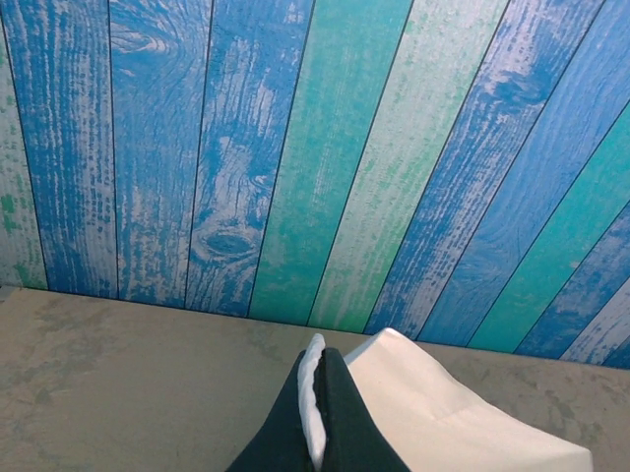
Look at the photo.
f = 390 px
Operator: Of the surface at <580, 382> and the surface at <253, 196>, is the latter farther from the camera? Answer in JSON.
Robot: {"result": false}
Operator: what is distance of the surface at <126, 280> to the camera
(Unit: inches) A rough figure will do. Answer in JSON.
Robot: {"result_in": 21}
Operator: How far does the surface at <126, 280> sit from the surface at <580, 382>? (Unit: inches) A rough figure will do. Answer in JSON.
Robot: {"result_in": 29}
Operator: depth of the surface at <268, 233>
(Unit: inches) A rough figure will do. Answer in JSON.
Robot: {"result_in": 20}
Operator: 9 inches: is the surface at <536, 85> farther than that from the camera? Answer in JSON.
Robot: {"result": true}
Operator: Say the depth of the surface at <57, 199>. (Unit: inches) A rough figure will do. Answer in JSON.
Robot: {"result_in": 18}
